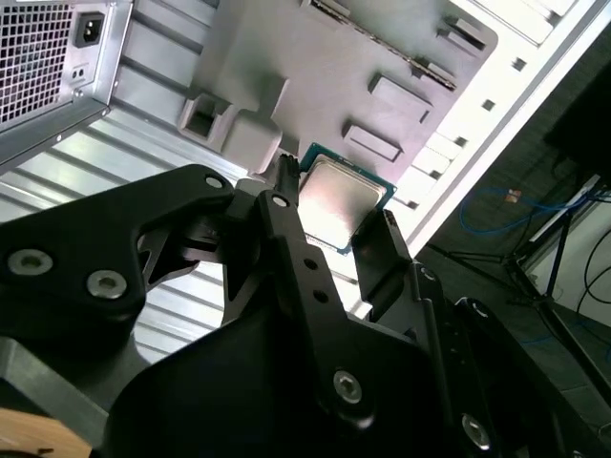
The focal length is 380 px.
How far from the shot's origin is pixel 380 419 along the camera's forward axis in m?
0.067

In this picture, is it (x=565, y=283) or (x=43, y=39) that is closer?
(x=43, y=39)

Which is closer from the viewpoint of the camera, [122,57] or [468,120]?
[122,57]

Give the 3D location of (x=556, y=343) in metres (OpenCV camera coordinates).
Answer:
(1.157, 0.539, 1.718)

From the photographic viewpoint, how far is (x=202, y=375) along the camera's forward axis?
6.1 centimetres

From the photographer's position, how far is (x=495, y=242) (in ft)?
4.706

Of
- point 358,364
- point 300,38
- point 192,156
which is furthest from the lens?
point 192,156

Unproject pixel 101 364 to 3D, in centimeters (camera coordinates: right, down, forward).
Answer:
(-3.4, 2.3, 6.3)

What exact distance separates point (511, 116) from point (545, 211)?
1199 millimetres

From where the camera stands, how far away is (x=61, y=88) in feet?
0.932

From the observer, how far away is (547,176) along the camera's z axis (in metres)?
1.287

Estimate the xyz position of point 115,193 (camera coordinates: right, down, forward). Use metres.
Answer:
(-0.043, -0.008, 0.085)

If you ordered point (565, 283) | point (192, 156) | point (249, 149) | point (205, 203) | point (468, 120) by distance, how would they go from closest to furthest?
point (205, 203) < point (249, 149) < point (468, 120) < point (192, 156) < point (565, 283)

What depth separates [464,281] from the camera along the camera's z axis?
1.521 m

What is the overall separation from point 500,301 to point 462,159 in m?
1.422

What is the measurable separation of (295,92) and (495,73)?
0.178 m

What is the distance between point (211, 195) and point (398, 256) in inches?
2.53

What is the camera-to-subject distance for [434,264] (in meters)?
1.485

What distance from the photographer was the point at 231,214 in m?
0.106

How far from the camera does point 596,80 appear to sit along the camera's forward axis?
44.14 inches

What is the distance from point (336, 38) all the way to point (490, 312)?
27.1 centimetres

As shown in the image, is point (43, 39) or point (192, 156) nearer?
point (43, 39)

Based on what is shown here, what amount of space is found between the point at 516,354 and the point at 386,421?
5.6 centimetres
